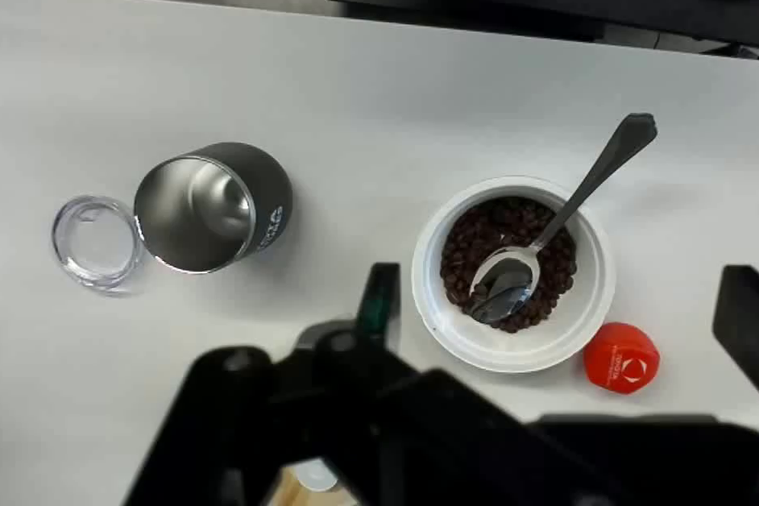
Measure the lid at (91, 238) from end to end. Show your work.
Physical size ≈ 8.0 cm
Opposite edges: (54, 220), (139, 262)
Size in the image = √((139 − 54)² + (262 − 220)²) = 95 px
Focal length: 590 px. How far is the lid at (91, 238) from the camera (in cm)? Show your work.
Depth = focal length × physical size / size in the image = 590 × 8.0 / 95 = 49.7 cm
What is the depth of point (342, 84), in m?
0.478
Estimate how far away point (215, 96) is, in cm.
48.4
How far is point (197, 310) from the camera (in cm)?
51.8
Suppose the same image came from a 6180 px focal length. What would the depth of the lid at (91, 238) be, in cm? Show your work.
Depth = focal length × physical size / size in the image = 6180 × 8.0 / 95 = 520.4 cm
